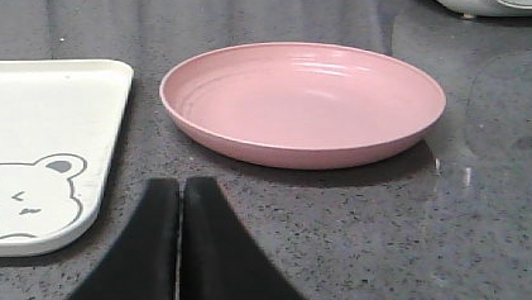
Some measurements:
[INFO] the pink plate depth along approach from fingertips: 329 millimetres
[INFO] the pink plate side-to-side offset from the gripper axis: Right: 75 millimetres
